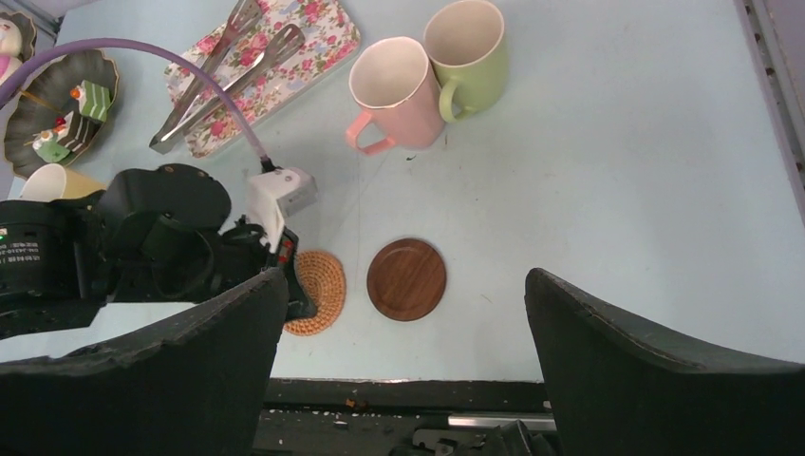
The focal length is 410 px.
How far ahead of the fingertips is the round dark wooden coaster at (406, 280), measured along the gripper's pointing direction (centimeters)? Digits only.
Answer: 15.8
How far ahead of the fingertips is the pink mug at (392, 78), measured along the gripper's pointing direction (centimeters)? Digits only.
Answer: 31.8
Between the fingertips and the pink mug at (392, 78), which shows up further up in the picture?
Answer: The pink mug at (392, 78).
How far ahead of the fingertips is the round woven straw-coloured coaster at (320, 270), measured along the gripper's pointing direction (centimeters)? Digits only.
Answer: 18.6
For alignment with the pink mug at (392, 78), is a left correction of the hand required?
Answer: Yes.
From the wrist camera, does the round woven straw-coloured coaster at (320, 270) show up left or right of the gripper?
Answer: left
